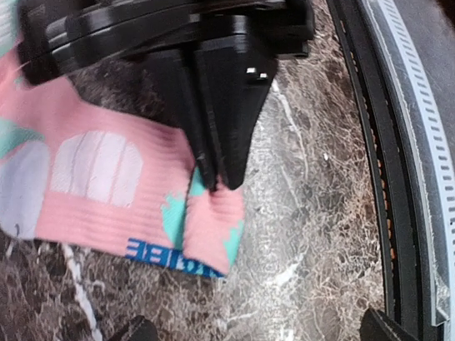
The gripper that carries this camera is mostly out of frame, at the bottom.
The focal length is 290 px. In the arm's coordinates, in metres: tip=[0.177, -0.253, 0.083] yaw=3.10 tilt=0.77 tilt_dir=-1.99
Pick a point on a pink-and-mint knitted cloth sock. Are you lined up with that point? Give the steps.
Pink-and-mint knitted cloth sock: pixel (92, 176)
Going straight down, the gripper lands at: (218, 304)
Gap right in the image ≈ -0.077 m
Gap up in the image ≈ 0.071 m
Image right, in the arm's axes = (cos(yaw), sin(yaw)) = (cos(3.10), sin(3.10)) = (-0.999, 0.042)
Image up, in the arm's axes = (-sin(yaw), cos(yaw)) = (-0.042, -0.999)
Move = gap right × image right + gap up × image up = -0.077 × (-0.999, 0.042) + 0.071 × (-0.042, -0.999) = (0.074, -0.074) m
Goal = tip + move = (0.177, -0.253) + (0.074, -0.074) = (0.251, -0.327) m
Length of the move = √(0.074² + (-0.074)²) = 0.105 m
Lined up (within 0.02 m)? 0.105 ≥ 0.02, so no
